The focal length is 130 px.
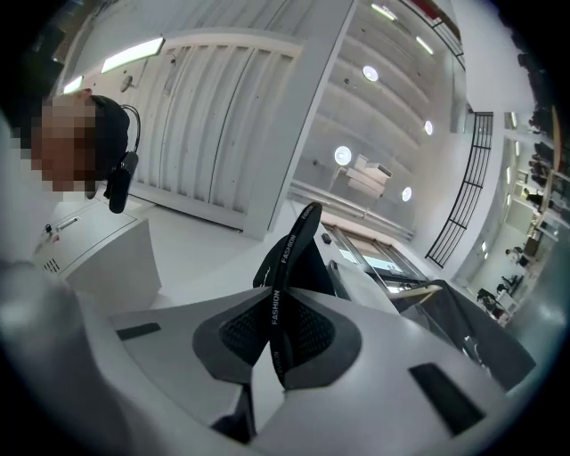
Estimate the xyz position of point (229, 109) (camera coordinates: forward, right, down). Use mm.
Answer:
(1046, -525, -1125)

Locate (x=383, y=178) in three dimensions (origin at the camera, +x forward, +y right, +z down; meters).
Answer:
(3.821, 3.434, -1.527)

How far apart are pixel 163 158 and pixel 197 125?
58.8 cm

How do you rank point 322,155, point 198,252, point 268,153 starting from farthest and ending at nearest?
point 322,155, point 268,153, point 198,252

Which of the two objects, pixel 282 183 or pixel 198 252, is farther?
pixel 282 183

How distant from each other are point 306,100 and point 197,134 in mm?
1129

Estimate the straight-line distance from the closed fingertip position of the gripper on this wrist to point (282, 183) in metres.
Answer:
1.132

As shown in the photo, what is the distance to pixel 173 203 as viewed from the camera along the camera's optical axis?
1240 mm

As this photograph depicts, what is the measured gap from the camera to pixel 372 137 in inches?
151.26

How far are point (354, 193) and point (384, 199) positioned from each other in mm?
1635

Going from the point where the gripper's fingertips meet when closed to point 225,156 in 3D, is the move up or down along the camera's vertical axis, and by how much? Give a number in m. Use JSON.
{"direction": "up", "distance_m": 0.748}

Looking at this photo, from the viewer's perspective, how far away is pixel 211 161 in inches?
49.60

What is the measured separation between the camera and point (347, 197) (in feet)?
13.729

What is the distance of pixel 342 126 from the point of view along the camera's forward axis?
146.01 inches

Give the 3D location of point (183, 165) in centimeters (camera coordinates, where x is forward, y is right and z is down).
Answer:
(124.8, -110.9, -65.7)

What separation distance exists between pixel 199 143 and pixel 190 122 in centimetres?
27.7

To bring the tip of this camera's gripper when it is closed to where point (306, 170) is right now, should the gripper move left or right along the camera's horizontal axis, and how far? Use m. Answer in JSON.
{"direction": "right", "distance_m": 0.803}

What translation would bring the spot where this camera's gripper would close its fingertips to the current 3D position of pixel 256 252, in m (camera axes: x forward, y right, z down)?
(1.066, -0.220, 0.207)

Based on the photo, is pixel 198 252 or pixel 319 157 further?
pixel 319 157

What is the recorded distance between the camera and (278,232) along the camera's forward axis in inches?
65.23

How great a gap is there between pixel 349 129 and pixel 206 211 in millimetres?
4992

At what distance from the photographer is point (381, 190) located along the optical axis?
401.3cm

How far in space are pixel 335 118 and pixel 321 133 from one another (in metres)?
0.742

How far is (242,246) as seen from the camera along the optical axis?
46.56 inches

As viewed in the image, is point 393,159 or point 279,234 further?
point 393,159

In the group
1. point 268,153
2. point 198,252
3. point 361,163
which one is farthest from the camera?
point 361,163

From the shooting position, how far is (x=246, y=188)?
4.601 feet
